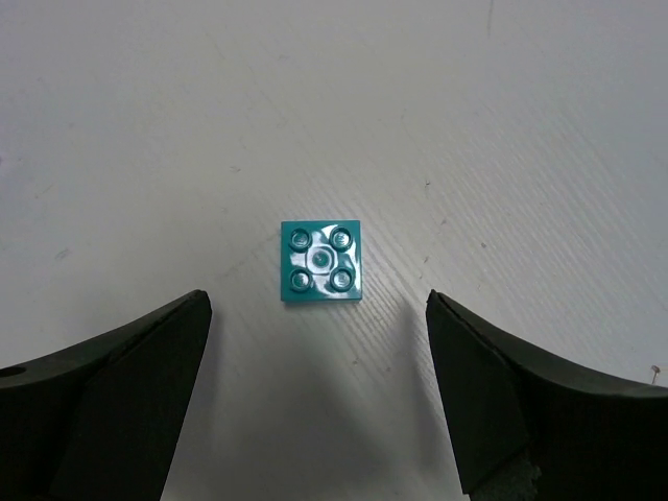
<question>Which has the larger depth value, the spot at (368, 109) or the teal-blue square lego at (321, 261)?</question>
<answer>The spot at (368, 109)</answer>
<question>Relative to the camera, is the spot at (558, 387) farther off than the spot at (22, 299)? Yes or no?</question>
<answer>No</answer>
<question>Tell me how far into the scene the spot at (215, 325) sits, measured from the camera. No need to be exact.</question>
<answer>17 cm</answer>
<question>Quick one: depth of the spot at (238, 404)? No need to be exact.</question>
<answer>17 cm</answer>
<question>distance from camera to the spot at (339, 109)? No need to be exact.</question>
<answer>19 cm</answer>
<question>Work out how far the spot at (412, 120) is from the camera's viewpoint. No need to be exact.</question>
<answer>19 cm</answer>
<question>Distance between the teal-blue square lego at (321, 261) and the spot at (238, 404) please
No need to be exact.</question>
<answer>7 cm</answer>
